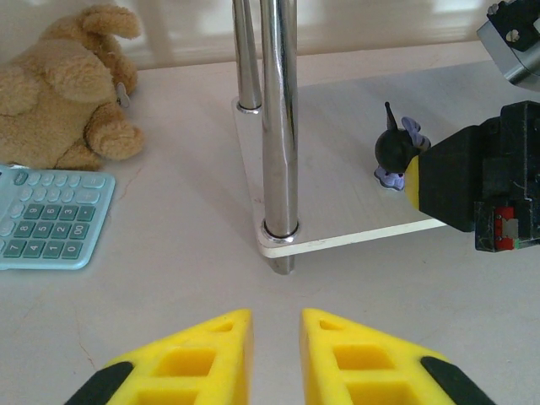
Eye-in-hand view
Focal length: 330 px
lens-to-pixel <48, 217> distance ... 13 inches
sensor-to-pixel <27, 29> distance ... 19 inches
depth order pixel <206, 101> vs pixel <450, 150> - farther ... Pixel <206, 101>
